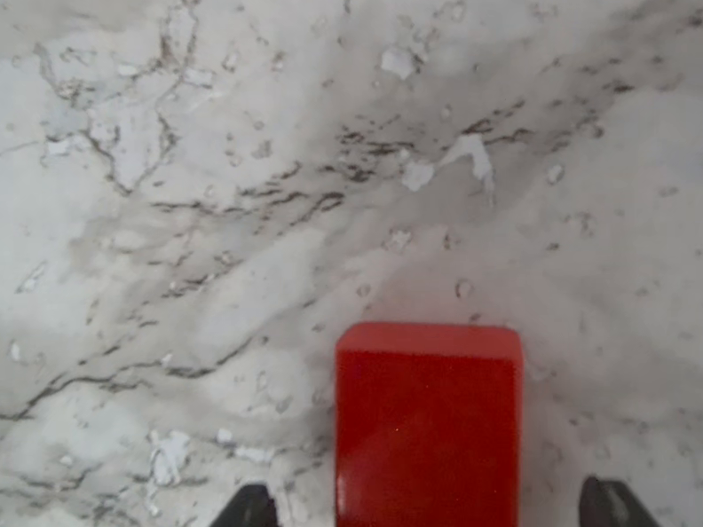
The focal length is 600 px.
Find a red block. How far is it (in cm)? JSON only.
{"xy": [425, 381], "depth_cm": 9.3}
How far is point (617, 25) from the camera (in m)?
0.101
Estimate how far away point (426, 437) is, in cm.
9.4
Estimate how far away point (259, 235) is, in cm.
11.1
